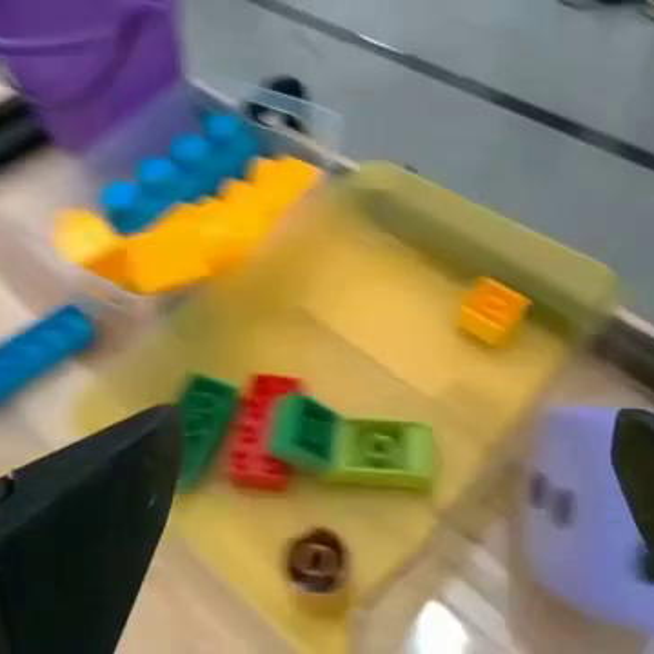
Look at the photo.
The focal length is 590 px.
Of the small yellow block at pixel (493, 311) and the red block at pixel (258, 471), the object farther from the gripper's fingertips is the small yellow block.
Toward the small yellow block at pixel (493, 311), the green block at pixel (384, 447) must move in the image in this vertical direction: up.
The horizontal direction the green block at pixel (384, 447) must move in the image to reach the small yellow block at pixel (493, 311) is right.
